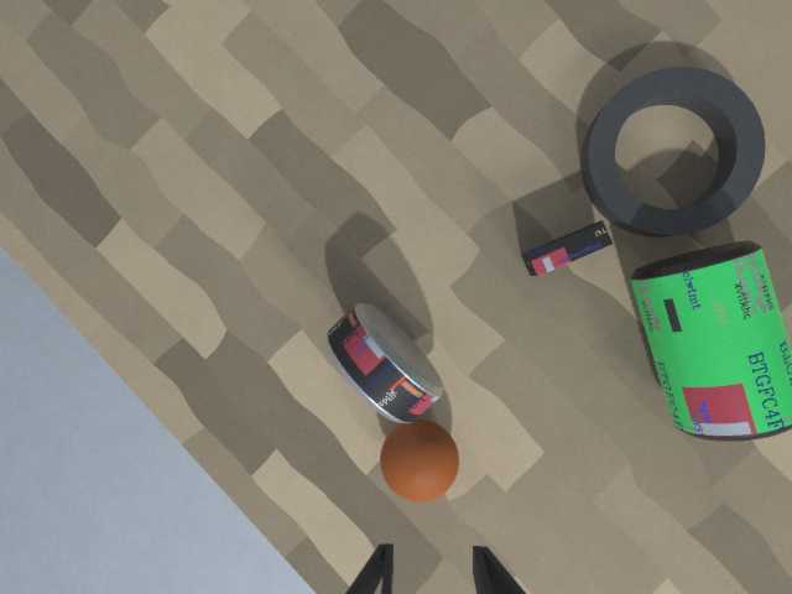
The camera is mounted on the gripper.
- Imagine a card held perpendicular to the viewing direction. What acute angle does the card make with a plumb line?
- 82°
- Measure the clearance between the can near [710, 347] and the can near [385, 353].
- 14 cm
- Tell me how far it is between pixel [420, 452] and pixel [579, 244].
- 17 cm
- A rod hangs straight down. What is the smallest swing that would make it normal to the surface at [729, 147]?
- 90°
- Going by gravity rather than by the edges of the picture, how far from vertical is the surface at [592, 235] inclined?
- 90°
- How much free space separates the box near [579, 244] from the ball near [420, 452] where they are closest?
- 13 cm
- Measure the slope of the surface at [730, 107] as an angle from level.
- 1°
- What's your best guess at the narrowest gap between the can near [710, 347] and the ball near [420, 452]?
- 14 cm
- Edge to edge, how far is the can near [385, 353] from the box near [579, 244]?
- 10 cm
